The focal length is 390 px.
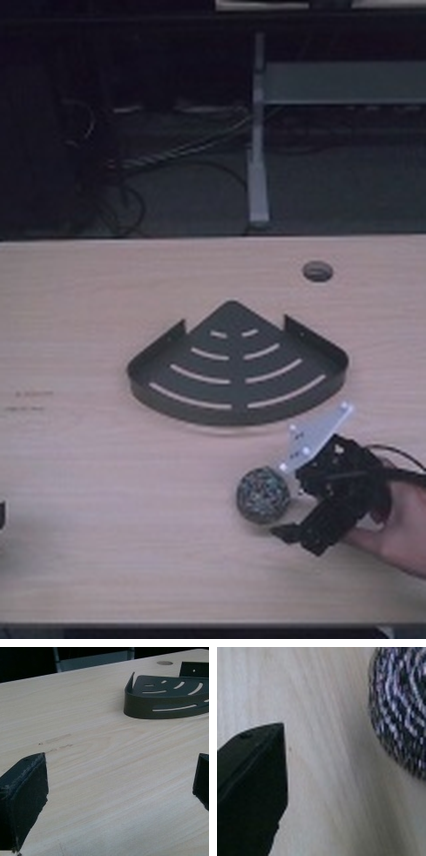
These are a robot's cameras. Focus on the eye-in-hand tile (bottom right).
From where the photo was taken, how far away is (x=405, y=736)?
0.359ft

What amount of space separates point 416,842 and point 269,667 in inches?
3.50

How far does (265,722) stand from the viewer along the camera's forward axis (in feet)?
0.510

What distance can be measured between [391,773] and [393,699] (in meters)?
0.040

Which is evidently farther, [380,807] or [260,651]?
[260,651]

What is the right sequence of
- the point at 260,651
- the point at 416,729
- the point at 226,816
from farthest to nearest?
the point at 260,651, the point at 416,729, the point at 226,816

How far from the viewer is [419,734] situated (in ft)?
0.351

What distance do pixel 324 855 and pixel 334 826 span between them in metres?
0.010

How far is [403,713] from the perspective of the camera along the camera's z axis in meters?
0.109

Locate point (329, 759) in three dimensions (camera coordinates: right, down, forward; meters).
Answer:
(0.004, 0.003, 0.148)

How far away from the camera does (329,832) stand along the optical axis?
143mm

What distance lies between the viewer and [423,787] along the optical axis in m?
0.139

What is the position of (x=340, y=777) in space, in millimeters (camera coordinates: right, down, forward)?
(7, 9, 146)

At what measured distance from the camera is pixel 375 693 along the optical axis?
11.5 centimetres

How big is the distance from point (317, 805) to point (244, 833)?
0.226 ft

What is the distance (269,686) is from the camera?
0.518 ft

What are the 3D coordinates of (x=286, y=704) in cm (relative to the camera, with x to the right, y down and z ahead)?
(-1.3, -1.9, 15.5)

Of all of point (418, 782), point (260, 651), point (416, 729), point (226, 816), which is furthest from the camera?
point (260, 651)

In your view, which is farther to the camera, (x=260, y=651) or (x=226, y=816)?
(x=260, y=651)

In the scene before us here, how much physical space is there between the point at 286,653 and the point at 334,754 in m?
0.047

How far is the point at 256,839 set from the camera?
83 millimetres

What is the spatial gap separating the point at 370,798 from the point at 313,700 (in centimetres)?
4.4
